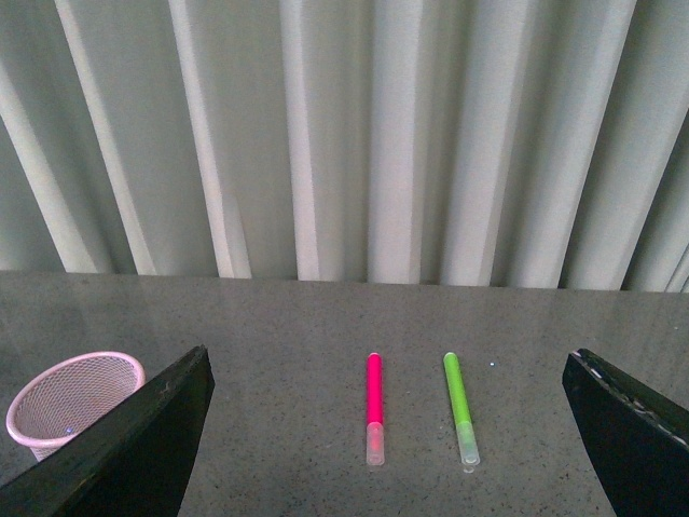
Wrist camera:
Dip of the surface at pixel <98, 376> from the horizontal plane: 69°
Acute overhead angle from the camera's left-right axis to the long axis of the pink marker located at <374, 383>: 87°
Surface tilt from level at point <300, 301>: 0°
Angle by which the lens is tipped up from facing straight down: 62°
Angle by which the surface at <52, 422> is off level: 78°
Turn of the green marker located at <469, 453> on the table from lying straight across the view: 87°
